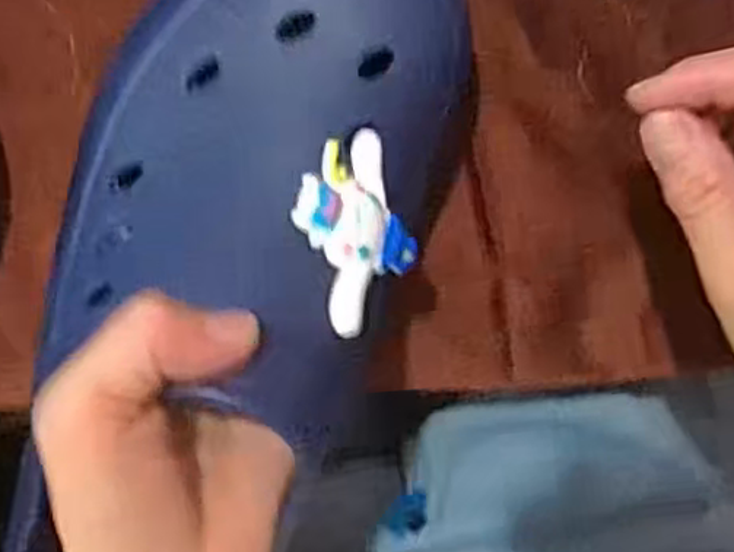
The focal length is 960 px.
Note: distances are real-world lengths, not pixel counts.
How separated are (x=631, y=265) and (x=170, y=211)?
18.2 centimetres

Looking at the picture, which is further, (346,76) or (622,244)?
(622,244)

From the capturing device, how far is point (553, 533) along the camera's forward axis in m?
0.441

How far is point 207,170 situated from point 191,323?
65 millimetres

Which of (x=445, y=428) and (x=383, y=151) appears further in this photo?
(x=445, y=428)

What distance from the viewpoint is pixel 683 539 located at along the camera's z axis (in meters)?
0.451

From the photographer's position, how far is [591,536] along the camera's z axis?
44.0 cm

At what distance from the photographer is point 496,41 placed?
1.183 feet

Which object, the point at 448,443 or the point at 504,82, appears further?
the point at 448,443

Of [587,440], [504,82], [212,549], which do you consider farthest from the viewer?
[587,440]

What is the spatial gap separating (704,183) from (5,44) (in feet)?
0.814

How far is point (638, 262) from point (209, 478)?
0.189 meters

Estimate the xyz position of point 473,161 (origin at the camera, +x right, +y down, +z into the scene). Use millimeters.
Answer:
(40, -43, 358)

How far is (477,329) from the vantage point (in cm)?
36.9

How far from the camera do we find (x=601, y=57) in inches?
14.21

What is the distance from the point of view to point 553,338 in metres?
0.378

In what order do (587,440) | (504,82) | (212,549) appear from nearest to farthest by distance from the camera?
(212,549) → (504,82) → (587,440)

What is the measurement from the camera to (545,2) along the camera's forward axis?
363 millimetres

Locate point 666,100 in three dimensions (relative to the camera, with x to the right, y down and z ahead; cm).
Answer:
(8.6, -5.0, 27.4)

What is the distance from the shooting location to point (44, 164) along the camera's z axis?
0.347 metres

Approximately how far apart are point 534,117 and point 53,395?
0.208 metres

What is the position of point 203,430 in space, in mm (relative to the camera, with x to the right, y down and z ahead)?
(-46, 44, 274)

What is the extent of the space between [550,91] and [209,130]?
139mm
